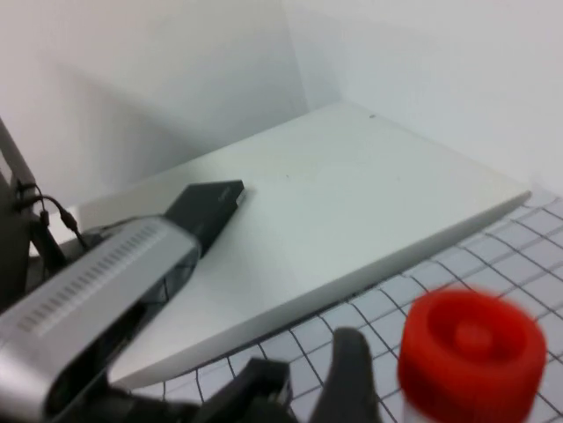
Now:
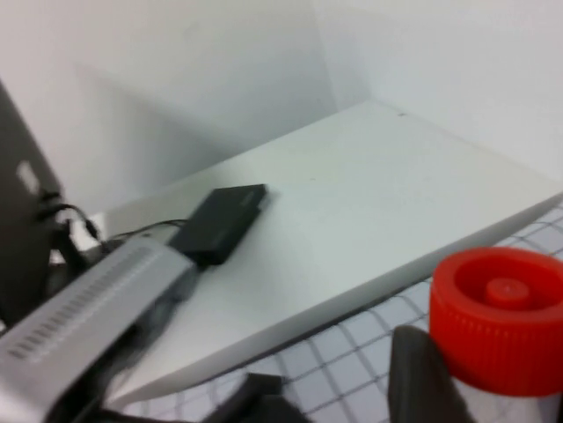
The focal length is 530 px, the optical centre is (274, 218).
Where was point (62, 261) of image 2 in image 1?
[38, 254]
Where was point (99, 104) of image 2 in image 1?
[71, 97]
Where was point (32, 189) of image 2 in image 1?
[7, 181]
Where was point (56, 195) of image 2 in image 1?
[32, 186]
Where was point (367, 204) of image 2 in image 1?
[342, 201]
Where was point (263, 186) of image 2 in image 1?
[240, 182]
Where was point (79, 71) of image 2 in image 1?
[51, 64]
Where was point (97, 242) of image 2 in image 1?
[74, 235]
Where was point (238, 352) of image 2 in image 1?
[219, 343]
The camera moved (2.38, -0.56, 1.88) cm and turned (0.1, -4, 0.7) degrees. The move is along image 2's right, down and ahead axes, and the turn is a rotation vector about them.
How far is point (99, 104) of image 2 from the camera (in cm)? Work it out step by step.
In image 1: (71, 97)
Lens distortion: small
Corrected for the turn = (71, 97) rotated by (-0.1, 4, -0.7) degrees = (111, 103)
Shift in x = 111 - 99 = 12 px
Pixels from centre = 111 - 274 = -163 px
Depth = (focal length * move right - pixels from centre * move ahead) / shift = (530 * 2.38 - (-163) * 1.88) / 12 = (1261.4 - (-306.44)) / 12 = 1567.84 / 12 = 130.7 cm
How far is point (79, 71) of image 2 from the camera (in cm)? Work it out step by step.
In image 1: (51, 64)
Lens distortion: small
Corrected for the turn = (51, 64) rotated by (-0.1, 4, -0.7) degrees = (92, 71)
Shift in x = 92 - 79 = 13 px
Pixels from centre = 92 - 274 = -182 px
Depth = (focal length * move right - pixels from centre * move ahead) / shift = (530 * 2.38 - (-182) * 1.88) / 13 = (1261.4 - (-342.16)) / 13 = 1603.56 / 13 = 123.4 cm
